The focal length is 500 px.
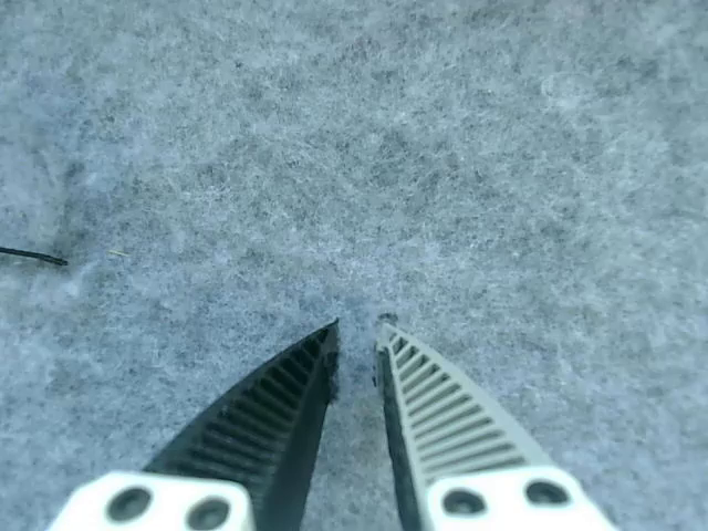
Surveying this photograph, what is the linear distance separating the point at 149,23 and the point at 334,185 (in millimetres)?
73

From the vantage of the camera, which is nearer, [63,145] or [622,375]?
[622,375]

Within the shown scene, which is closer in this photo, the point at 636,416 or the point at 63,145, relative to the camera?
the point at 636,416

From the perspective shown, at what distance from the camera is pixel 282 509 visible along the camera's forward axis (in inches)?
3.38

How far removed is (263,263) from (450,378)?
6.1 cm

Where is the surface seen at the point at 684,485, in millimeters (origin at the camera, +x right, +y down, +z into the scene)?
(82, 55, 123)

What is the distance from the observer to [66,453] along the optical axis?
0.466 feet

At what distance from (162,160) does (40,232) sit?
42mm

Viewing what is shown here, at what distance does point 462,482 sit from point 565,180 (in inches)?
3.39

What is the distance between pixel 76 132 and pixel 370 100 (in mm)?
86

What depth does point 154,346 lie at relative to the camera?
140 mm

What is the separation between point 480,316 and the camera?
0.131 meters

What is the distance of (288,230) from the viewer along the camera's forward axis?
13.7 centimetres

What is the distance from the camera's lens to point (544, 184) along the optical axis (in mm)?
130

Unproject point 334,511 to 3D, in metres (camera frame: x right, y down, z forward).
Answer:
(-0.005, 0.066, 0.133)

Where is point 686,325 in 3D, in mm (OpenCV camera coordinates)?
(83, 15, 125)

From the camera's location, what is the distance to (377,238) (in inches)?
5.29

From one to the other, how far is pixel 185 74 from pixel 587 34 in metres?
0.110

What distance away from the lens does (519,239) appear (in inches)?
5.13

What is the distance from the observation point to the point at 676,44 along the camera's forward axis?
0.421 ft
